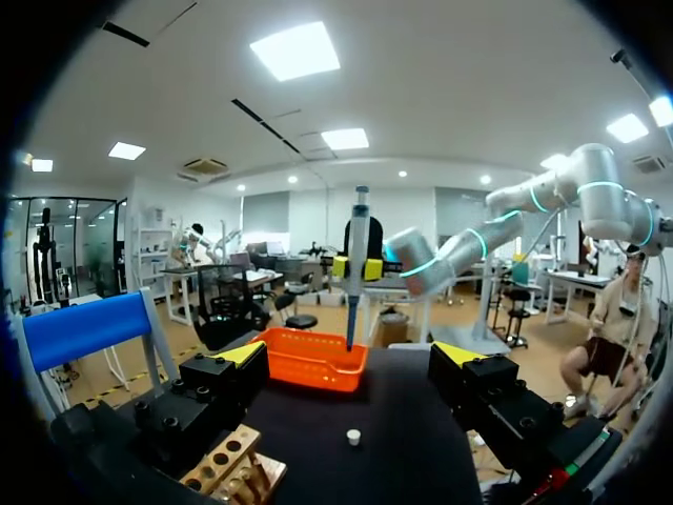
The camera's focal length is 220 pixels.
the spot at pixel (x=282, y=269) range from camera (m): 5.24
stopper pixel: (x=354, y=436)
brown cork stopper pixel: Can't see any brown cork stopper.
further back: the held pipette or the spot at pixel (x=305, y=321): spot at pixel (x=305, y=321)
